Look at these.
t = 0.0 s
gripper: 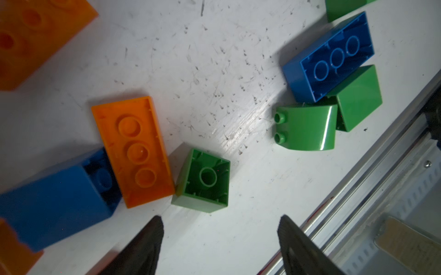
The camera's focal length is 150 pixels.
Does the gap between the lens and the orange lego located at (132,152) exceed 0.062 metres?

yes

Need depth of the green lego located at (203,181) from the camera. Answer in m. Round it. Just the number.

0.11

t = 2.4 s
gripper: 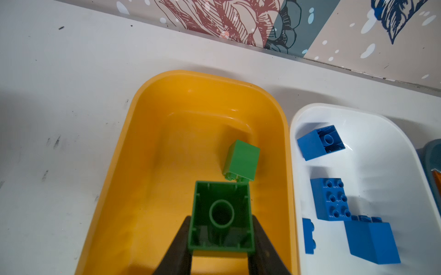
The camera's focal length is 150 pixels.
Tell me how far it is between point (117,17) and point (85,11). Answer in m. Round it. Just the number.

0.05

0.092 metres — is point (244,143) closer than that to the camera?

no

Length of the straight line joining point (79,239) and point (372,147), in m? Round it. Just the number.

0.38

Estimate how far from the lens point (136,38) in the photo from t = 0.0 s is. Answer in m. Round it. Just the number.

0.10

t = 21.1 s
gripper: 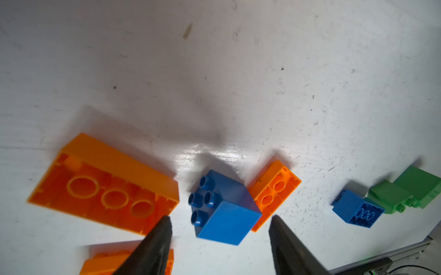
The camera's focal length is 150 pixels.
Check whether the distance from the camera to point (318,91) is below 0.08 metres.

no

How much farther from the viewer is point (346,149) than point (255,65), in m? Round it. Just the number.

0.06

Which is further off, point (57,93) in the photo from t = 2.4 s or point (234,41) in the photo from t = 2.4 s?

point (234,41) in the photo from t = 2.4 s

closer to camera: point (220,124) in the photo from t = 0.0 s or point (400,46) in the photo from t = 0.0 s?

point (220,124) in the photo from t = 0.0 s

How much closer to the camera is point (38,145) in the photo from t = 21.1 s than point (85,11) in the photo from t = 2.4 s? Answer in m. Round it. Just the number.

0.17

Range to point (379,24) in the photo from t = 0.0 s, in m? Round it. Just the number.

0.14

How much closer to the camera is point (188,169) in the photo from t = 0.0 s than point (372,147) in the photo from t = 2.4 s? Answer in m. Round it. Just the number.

0.12

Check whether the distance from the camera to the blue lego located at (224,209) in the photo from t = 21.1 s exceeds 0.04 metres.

yes

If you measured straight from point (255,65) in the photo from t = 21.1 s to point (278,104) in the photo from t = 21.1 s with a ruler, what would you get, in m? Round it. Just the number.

0.03

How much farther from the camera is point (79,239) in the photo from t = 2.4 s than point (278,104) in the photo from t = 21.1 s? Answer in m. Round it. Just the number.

0.04

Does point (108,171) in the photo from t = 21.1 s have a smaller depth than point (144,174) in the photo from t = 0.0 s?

yes

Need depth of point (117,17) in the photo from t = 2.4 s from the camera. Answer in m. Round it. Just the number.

0.26

